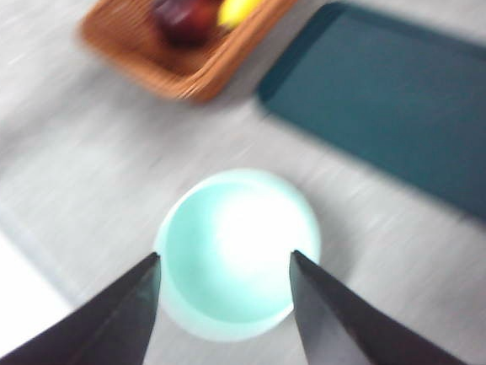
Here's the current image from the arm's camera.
Please say if the plum at 184,15 is on the left or right of the tool.
[a] left
[b] right
Answer:
a
Tell me whether the jaws would still fall short of the plum at 184,15 once pushed 20 cm along their axis.
[a] Yes
[b] No
Answer:
a
